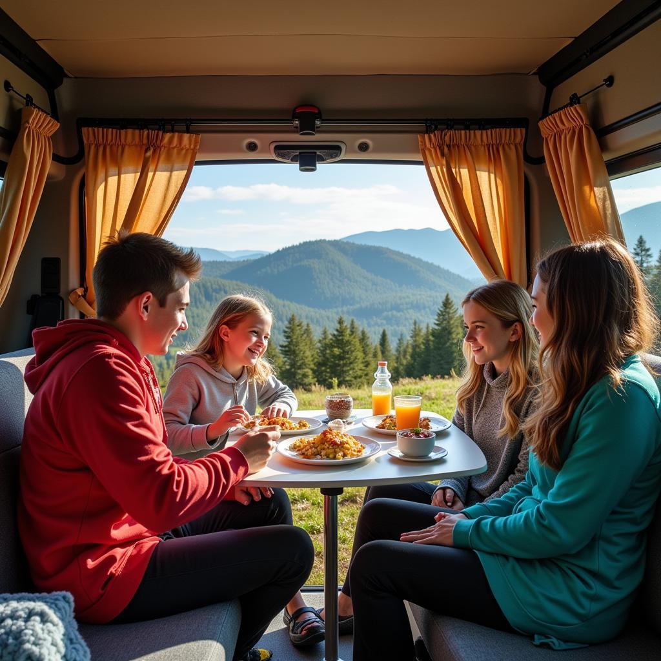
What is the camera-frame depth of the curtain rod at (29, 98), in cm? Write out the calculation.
Edge pixels: (3, 87), (55, 110)
Real size across the view ~ 25.1 cm
Size in pixels = sqrt((55 - 3)**2 + (110 - 87)**2) = 57 px
Focal length ~ 560 px
Depth = focal length * real size / size in pixels = 560 * 25.1 / 57 = 246.6 cm
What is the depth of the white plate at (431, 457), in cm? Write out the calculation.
Edge pixels: (388, 454), (447, 453)
Real size across the view ~ 18.3 cm
Size in pixels = sqrt((447 - 388)**2 + (454 - 453)**2) = 59 px
Depth = focal length * real size / size in pixels = 560 * 18.3 / 59 = 173.7 cm
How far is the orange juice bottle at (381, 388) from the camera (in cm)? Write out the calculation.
Edge pixels: (381, 360), (381, 415)
Real size across the view ~ 22.4 cm
Size in pixels = 415 - 360 = 55 px
Depth = focal length * real size / size in pixels = 560 * 22.4 / 55 = 228.1 cm
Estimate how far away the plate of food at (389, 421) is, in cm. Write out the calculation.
Edge pixels: (362, 425), (451, 425)
Real size across the view ~ 32.9 cm
Size in pixels = 451 - 362 = 89 px
Depth = focal length * real size / size in pixels = 560 * 32.9 / 89 = 207.0 cm
